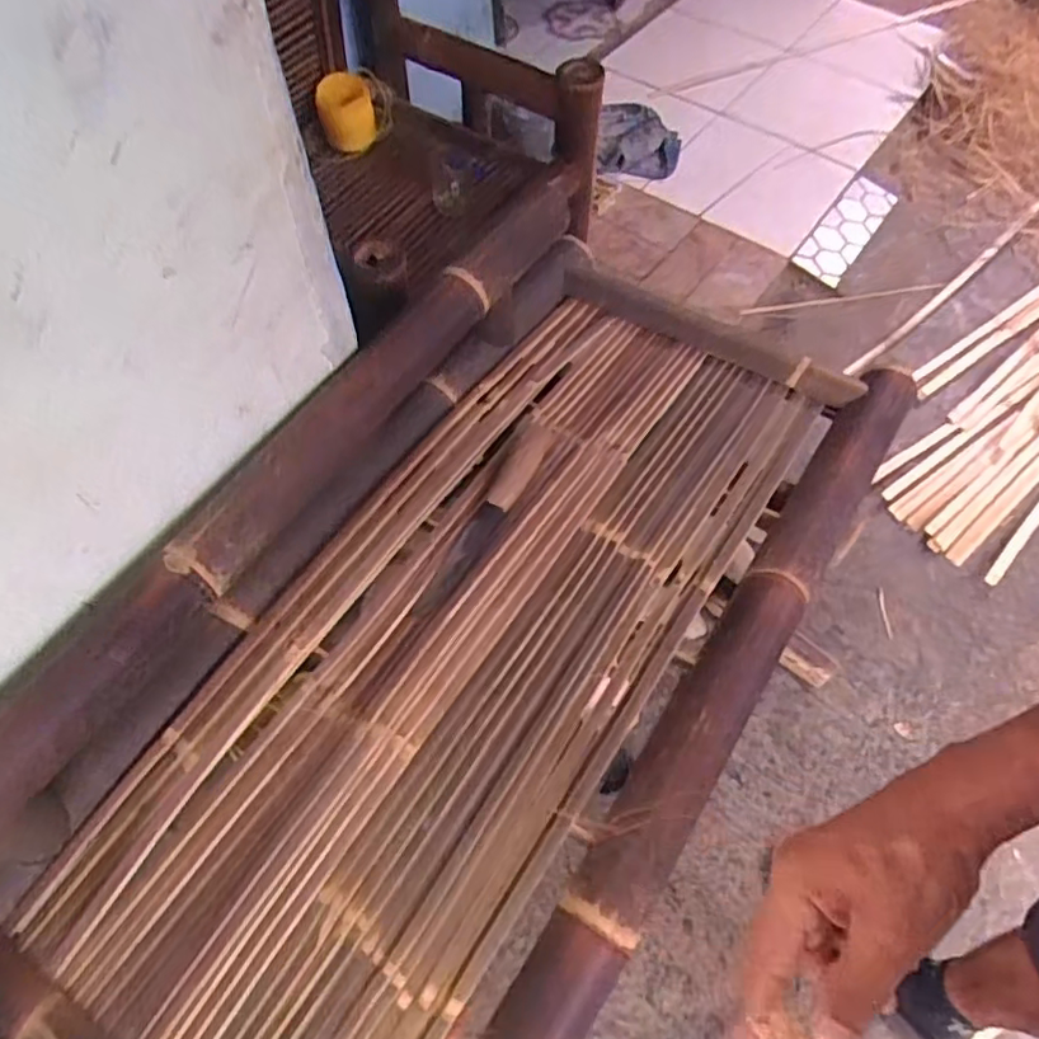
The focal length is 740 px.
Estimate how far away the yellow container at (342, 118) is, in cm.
125.6
